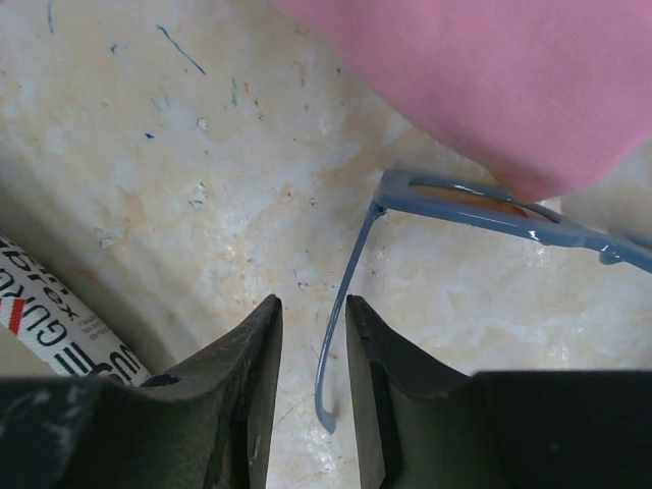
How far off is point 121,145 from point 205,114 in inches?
1.73

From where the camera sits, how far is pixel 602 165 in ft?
0.38

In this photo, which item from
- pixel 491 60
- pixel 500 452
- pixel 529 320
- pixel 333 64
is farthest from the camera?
pixel 529 320

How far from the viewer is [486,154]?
12.9 cm

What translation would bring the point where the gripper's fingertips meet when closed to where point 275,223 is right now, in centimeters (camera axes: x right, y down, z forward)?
(-1.9, -3.1, 2.9)

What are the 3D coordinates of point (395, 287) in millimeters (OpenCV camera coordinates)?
(31, 18, 180)

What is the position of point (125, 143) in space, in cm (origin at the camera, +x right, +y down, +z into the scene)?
(-8.8, -4.6, 17.5)

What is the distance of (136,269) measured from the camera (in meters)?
0.20

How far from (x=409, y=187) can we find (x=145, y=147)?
117mm

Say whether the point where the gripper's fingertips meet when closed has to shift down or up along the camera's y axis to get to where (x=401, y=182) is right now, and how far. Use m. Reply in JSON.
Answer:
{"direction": "up", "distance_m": 0.043}

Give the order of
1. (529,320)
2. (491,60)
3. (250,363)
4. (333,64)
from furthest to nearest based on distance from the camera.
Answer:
(529,320) > (333,64) > (491,60) > (250,363)

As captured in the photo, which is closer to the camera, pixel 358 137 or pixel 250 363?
pixel 250 363

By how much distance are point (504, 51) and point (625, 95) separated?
35mm

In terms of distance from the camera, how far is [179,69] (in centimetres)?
15.7

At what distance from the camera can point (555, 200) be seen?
15.2 centimetres

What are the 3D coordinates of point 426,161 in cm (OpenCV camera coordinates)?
(3.9, -3.4, 15.5)

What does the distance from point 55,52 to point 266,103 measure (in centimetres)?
9.2

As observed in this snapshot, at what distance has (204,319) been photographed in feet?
0.68

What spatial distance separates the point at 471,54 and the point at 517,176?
4.3 centimetres

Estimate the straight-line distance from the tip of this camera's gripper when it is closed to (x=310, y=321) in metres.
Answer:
0.05

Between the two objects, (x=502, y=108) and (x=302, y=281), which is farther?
(x=302, y=281)

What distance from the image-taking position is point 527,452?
3.0cm

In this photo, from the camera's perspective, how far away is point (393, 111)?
14.9 cm

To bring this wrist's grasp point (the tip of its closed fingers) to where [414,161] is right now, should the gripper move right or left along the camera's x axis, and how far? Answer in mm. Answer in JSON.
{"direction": "right", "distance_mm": 38}

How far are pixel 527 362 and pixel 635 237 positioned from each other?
0.07 meters

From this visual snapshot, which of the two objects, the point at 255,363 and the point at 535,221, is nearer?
the point at 255,363

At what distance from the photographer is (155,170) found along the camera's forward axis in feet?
0.58
